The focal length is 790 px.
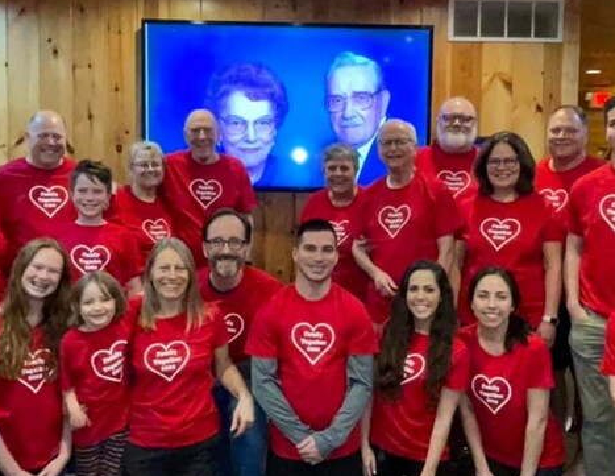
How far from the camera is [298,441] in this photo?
8.14 feet

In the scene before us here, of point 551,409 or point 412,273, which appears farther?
point 551,409

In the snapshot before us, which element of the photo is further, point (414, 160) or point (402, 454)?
point (414, 160)

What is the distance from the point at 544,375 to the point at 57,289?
4.96 ft

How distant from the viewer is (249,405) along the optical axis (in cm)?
253

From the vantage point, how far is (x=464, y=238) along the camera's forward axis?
286 centimetres

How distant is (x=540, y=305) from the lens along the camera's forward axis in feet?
9.19

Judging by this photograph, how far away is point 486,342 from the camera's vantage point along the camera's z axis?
2.51m

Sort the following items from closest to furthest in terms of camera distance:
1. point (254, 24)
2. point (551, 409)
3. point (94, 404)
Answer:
point (94, 404) < point (551, 409) < point (254, 24)

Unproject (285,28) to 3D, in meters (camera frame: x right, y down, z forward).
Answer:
(-0.11, -1.05, 3.98)

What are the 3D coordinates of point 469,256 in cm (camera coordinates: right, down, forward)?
(59, 7, 287)

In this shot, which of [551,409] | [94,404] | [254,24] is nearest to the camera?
[94,404]

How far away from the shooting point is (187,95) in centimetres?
399

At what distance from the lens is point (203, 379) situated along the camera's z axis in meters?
2.53

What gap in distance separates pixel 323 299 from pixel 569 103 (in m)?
2.19

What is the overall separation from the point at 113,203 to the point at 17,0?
157 centimetres

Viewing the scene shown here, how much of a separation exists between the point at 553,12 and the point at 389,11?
843 millimetres

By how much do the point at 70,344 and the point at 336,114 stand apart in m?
2.07

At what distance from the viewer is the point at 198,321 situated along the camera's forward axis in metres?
2.51

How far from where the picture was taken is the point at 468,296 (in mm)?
2718

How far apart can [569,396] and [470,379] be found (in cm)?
196

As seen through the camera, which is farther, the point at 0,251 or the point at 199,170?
the point at 199,170

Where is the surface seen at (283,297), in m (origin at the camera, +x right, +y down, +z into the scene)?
(-0.08, 0.19, 2.56)
